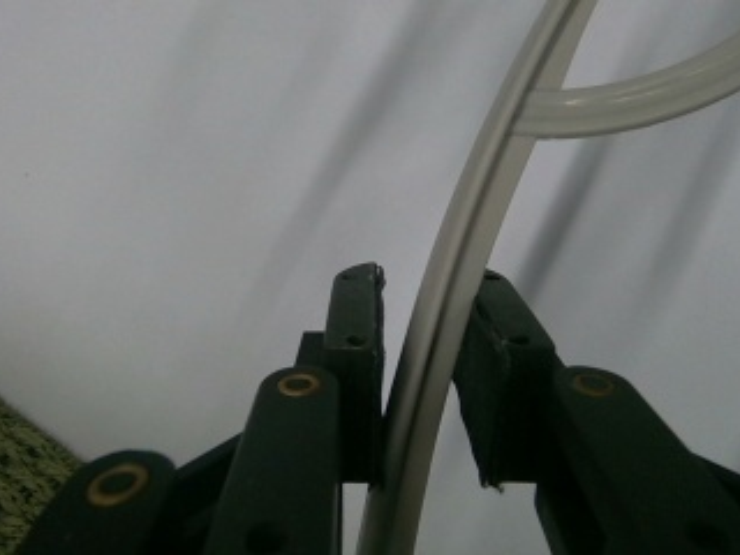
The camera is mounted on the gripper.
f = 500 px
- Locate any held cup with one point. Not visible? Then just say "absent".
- absent
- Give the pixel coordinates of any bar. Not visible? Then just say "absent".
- 438,348
